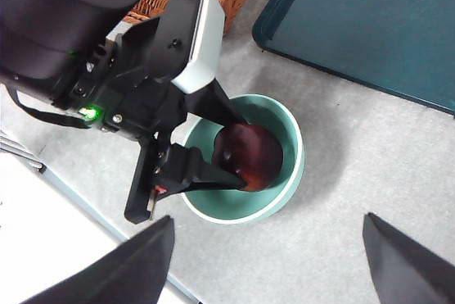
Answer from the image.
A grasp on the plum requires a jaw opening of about 6.4 cm.
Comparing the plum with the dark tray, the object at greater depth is the dark tray.
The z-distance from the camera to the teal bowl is 32.9 cm.
